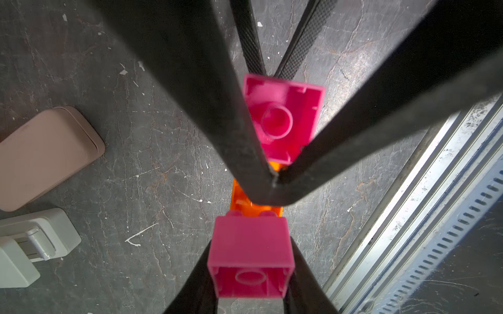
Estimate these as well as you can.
Operator: how far to the beige case near 56,144 from gripper tips in each direction
Answer in centimetres. Round it.
Robot: Left: 23 cm / up: 0 cm / forward: 12 cm
